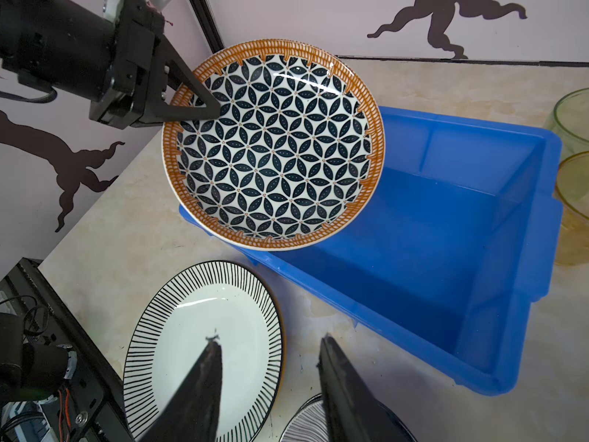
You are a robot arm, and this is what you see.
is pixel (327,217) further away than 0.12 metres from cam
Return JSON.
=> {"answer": true}
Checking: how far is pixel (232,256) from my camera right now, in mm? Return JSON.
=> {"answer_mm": 389}
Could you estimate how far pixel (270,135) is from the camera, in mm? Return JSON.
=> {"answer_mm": 255}
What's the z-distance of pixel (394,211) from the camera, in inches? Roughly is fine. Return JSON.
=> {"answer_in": 14}
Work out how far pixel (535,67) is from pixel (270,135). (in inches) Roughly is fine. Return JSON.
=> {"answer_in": 19}
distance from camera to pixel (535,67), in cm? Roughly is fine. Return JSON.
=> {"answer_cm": 44}
